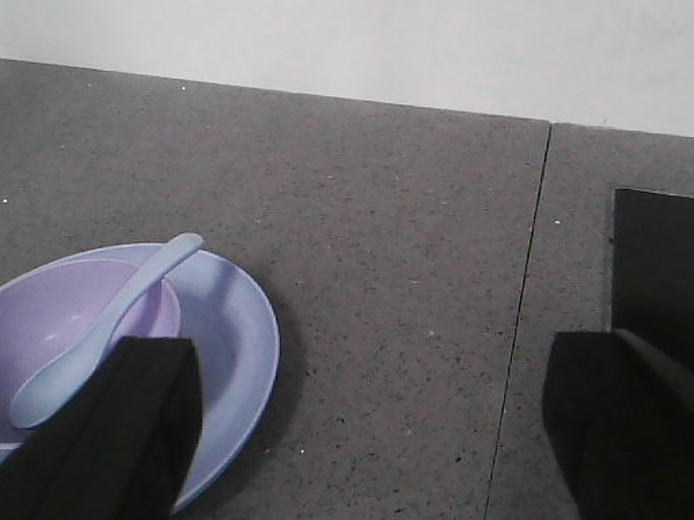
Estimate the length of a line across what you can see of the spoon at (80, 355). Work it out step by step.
Physical size ≈ 15.5 cm
Endpoints: (12, 424), (200, 237)
Size in pixels = √((200 - 12)² + (424 - 237)²) = 265 px
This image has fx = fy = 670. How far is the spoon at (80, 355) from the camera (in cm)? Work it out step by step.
Depth = focal length · physical size / size in pixels = 670 · 15.5 / 265 = 39.2 cm
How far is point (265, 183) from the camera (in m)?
0.599
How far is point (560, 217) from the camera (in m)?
0.547
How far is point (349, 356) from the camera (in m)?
0.442
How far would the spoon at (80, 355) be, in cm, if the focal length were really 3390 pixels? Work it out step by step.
Depth = focal length · physical size / size in pixels = 3390 · 15.5 / 265 = 198.3 cm
